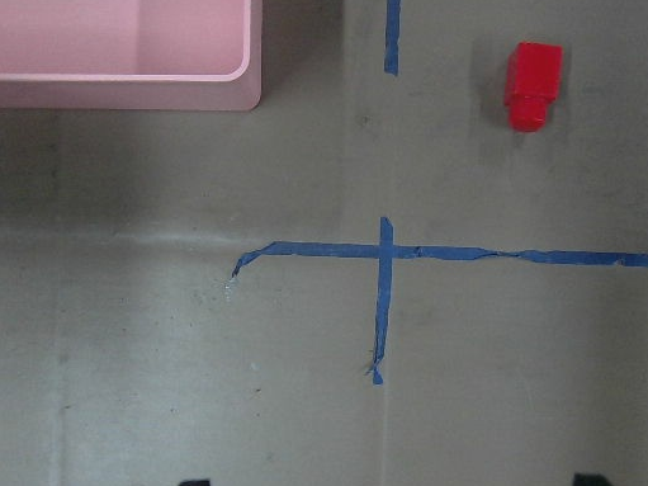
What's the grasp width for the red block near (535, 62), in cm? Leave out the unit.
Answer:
3.7
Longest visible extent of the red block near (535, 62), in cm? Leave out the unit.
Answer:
6.0
